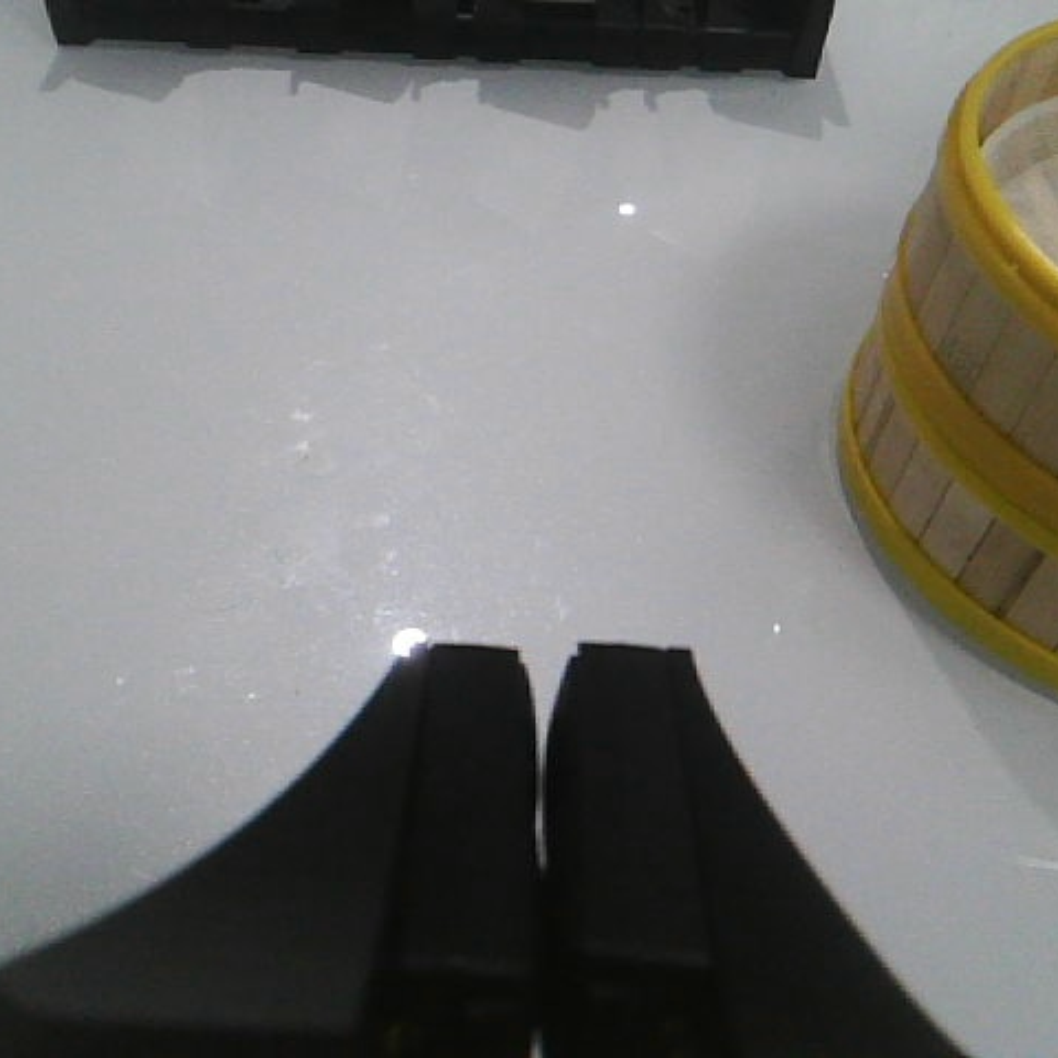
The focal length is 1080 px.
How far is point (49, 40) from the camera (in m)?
0.572
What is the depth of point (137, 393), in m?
0.415
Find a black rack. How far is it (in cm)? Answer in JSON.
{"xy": [671, 42], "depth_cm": 57.4}
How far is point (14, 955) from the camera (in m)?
0.283
